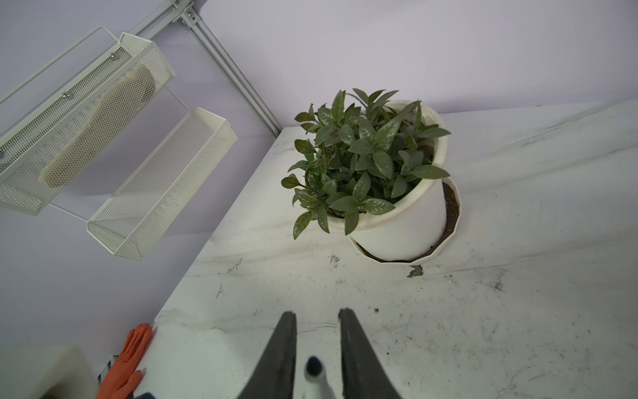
Q: Say the depth of the spot at [96, 56]. Measure in millimetres. Answer in JSON.
A: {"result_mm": 451}
Q: Say the depth of the spot at [157, 337]. Measure in millimetres. Answer in JSON.
A: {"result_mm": 509}
Q: Say the depth of the spot at [558, 100]. Measure in millimetres. Answer in JSON.
A: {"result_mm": 308}
Q: Say the depth of the spot at [559, 143]. Measure in millimetres. Answer in JSON.
A: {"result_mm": 283}
Q: Say the depth of the spot at [311, 242]. Measure in millimetres. Answer in JSON.
A: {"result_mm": 417}
